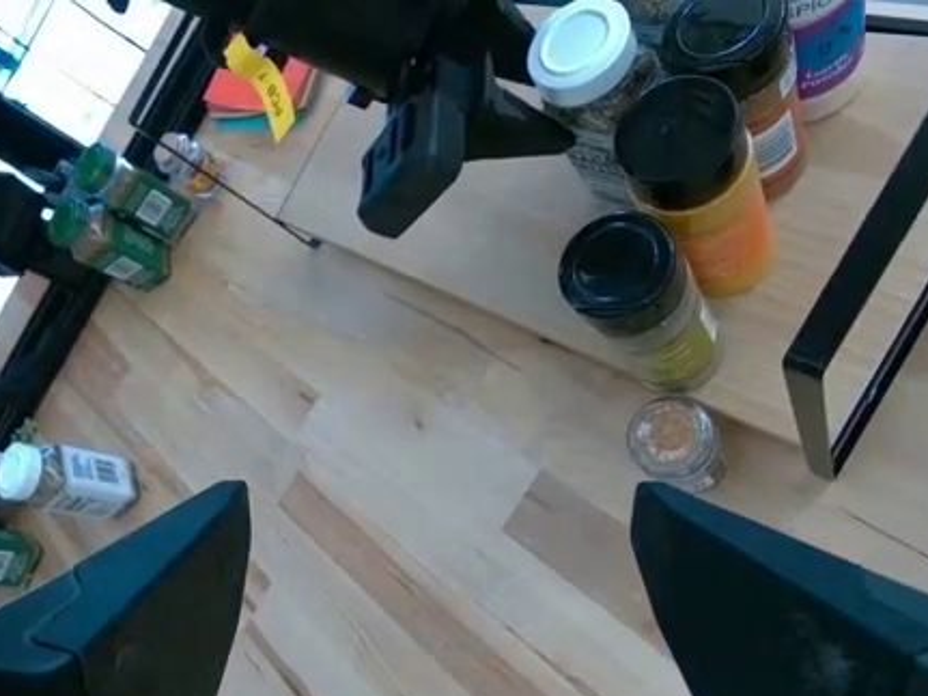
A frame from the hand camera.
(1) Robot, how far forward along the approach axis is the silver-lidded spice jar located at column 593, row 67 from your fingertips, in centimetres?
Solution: 22.0 cm
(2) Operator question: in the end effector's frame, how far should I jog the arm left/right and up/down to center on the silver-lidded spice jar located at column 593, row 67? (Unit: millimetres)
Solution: right by 78 mm, then up by 80 mm
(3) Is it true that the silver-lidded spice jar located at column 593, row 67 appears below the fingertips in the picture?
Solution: no
